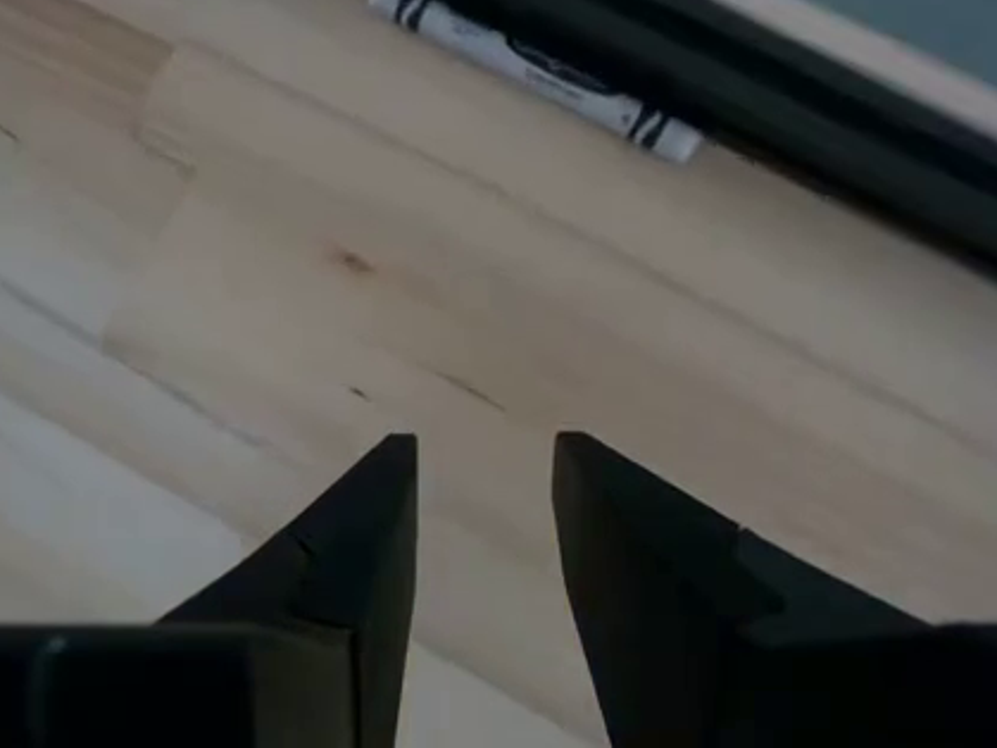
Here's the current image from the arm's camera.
Side offset from my fingertips to the silver-grey crayon at [536, 53] in cm? Use signs: + is right.
1.6
Side offset from my fingertips to the black frame rail at [843, 117] in cm? Positive means right.
7.9
How far forward is the silver-grey crayon at [536, 53], measured from the fingertips along where the gripper points in cm?
9.4
From the gripper's perspective, how far above or below its aim is the black frame rail at [843, 117] in cm? Use signs: + is down.
-3.9
If the hand keeps moving straight where it points, how far until the fingertips are level with the black frame rail at [843, 117] in cm?
7.2
